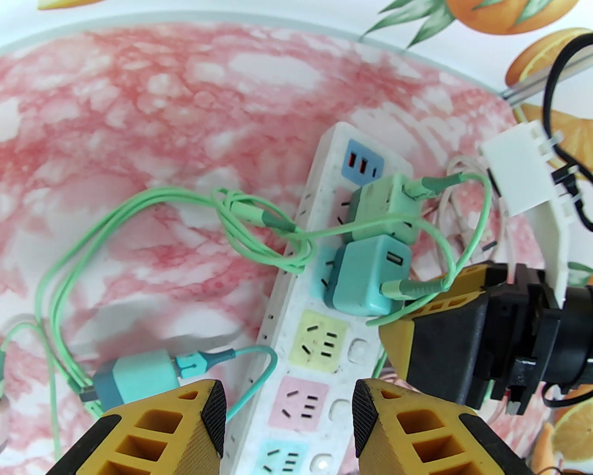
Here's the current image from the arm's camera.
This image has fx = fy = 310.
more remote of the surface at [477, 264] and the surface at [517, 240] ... The surface at [517, 240]
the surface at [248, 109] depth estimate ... 9 inches
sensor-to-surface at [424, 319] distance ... 5 inches
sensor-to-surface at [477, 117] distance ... 15 inches
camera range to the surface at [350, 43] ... 11 inches
